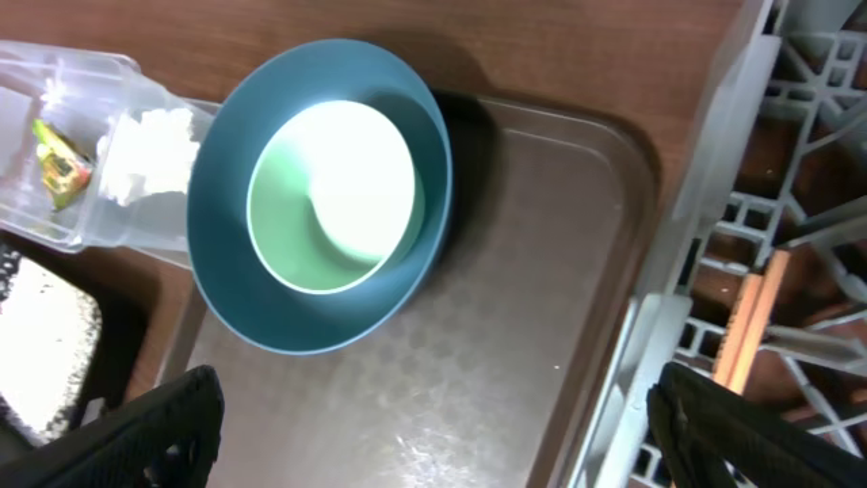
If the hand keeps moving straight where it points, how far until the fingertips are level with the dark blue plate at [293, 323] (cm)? 17.2 centimetres in the pointing direction.
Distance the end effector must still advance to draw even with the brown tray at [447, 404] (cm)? Around 13.4 centimetres forward.
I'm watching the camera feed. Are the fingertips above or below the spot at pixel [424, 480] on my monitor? In the photo, the fingertips are above the spot at pixel [424, 480].
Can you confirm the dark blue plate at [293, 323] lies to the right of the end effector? No
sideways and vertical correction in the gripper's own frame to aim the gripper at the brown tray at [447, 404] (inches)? The alignment correction needed for the brown tray at [447, 404] in the gripper's frame is 0.4 inches right and 5.3 inches down.
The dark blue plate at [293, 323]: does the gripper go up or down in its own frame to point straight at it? To aim directly at the dark blue plate at [293, 323], the end effector must shift, in its own frame, down.
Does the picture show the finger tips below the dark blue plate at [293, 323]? Yes.
